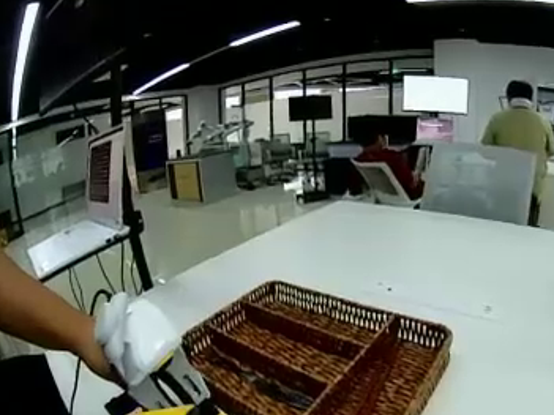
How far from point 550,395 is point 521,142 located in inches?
81.12

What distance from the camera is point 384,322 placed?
0.472 metres

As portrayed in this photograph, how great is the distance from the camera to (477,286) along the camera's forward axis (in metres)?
0.604

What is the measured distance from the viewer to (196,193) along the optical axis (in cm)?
531.1

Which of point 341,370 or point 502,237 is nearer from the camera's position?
point 341,370

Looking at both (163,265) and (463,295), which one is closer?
(463,295)

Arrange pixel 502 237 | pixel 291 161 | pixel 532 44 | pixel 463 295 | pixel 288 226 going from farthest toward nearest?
pixel 291 161
pixel 532 44
pixel 288 226
pixel 502 237
pixel 463 295

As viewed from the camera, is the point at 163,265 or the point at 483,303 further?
the point at 163,265

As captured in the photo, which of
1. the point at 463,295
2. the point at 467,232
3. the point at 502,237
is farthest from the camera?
the point at 467,232

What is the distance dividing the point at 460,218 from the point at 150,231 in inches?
157.18

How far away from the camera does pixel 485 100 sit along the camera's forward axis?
4.206 meters

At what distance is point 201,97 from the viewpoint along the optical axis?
6.779 meters

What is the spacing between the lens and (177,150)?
6691 millimetres

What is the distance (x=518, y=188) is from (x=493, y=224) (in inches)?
7.04

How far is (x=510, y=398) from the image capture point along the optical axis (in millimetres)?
295

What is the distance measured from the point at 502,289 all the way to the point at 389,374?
385 mm

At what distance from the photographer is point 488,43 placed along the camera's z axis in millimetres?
4012

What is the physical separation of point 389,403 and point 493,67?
5.386 m

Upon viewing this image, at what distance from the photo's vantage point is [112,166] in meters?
0.772

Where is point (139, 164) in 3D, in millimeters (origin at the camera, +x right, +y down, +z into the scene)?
(-2755, -905, 6178)

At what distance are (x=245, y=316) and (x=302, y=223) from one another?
643mm

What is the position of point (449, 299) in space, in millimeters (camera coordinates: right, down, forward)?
(336, 178, 575)

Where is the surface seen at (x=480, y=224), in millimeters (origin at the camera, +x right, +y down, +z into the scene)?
(712, 44, 1019)
